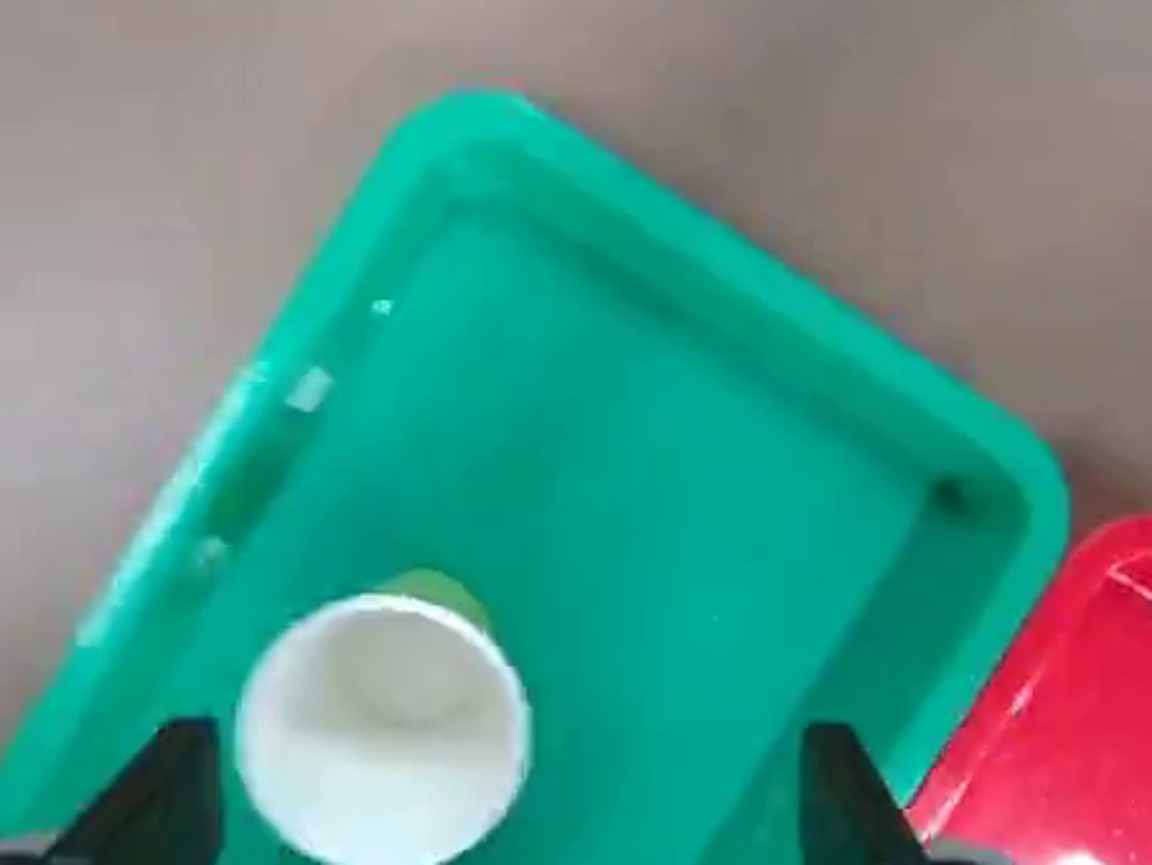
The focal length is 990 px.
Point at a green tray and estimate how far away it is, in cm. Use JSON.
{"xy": [731, 522], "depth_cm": 35.6}
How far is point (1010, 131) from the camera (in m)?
0.356
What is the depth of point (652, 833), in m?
0.358
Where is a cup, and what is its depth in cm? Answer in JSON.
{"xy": [420, 795], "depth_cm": 26.3}
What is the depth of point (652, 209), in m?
0.322
